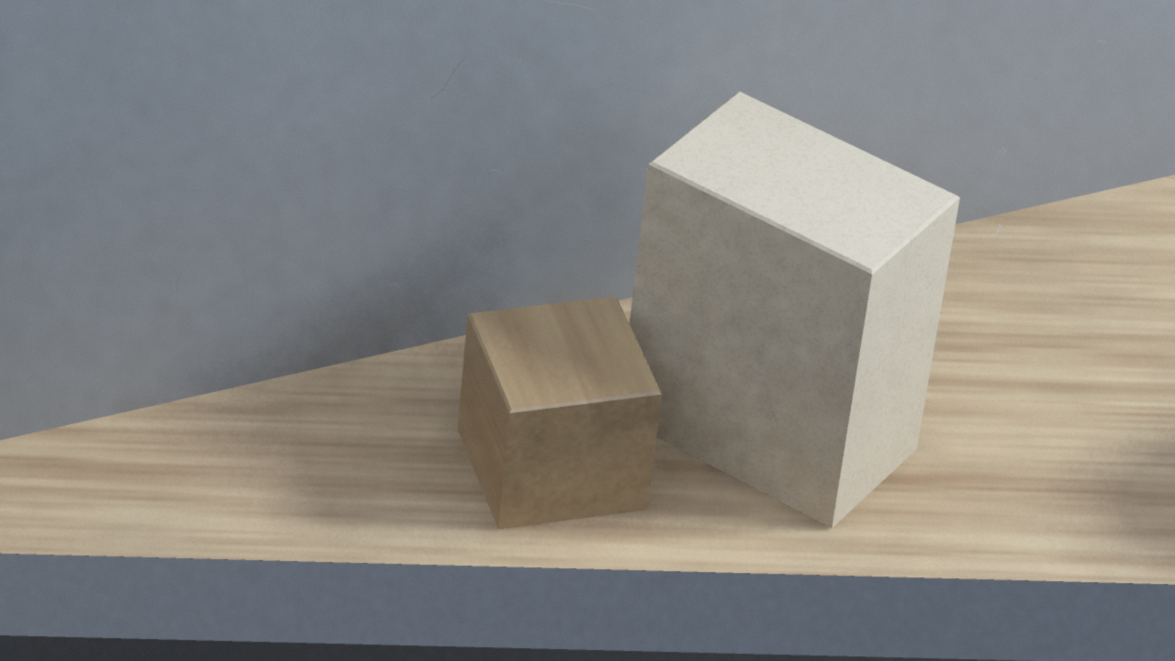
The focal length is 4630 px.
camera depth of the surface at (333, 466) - 1.217 m.
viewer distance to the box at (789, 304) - 1.182 m.
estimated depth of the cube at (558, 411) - 1.182 m.
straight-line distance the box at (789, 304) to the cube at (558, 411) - 0.065 m.
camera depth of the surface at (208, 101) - 1.173 m.
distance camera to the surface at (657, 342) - 1.218 m.
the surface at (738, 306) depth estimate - 1.194 m.
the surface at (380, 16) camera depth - 1.181 m.
